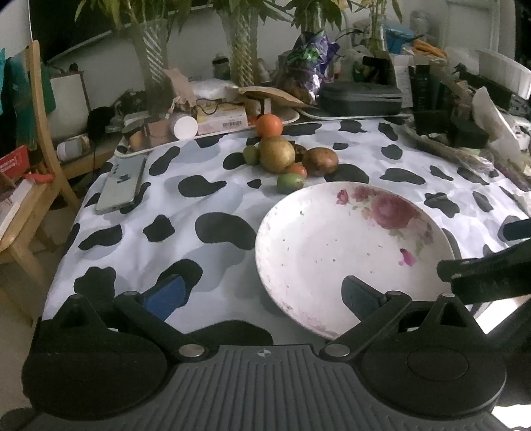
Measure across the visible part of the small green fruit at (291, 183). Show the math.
Physical size ~ 3.7 cm
Edge pixels: (276, 185), (304, 182)
Size in pixels = sqrt((304 - 276)**2 + (185 - 182)**2) = 28 px
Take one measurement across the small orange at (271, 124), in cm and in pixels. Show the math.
Physical size ~ 5.2 cm
Edge pixels: (255, 127), (282, 123)
Size in pixels = sqrt((282 - 255)**2 + (127 - 123)**2) = 27 px
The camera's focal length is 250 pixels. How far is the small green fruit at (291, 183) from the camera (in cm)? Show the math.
Depth = focal length * physical size / size in pixels = 250 * 3.7 / 28 = 33.0 cm
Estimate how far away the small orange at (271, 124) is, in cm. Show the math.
Depth = focal length * physical size / size in pixels = 250 * 5.2 / 27 = 48.1 cm
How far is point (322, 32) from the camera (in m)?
0.461
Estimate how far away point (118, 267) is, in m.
0.244
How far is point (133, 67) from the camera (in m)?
0.833
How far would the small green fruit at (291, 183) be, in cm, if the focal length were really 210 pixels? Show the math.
Depth = focal length * physical size / size in pixels = 210 * 3.7 / 28 = 27.8 cm
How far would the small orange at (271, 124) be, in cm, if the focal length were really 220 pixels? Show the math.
Depth = focal length * physical size / size in pixels = 220 * 5.2 / 27 = 42.4 cm
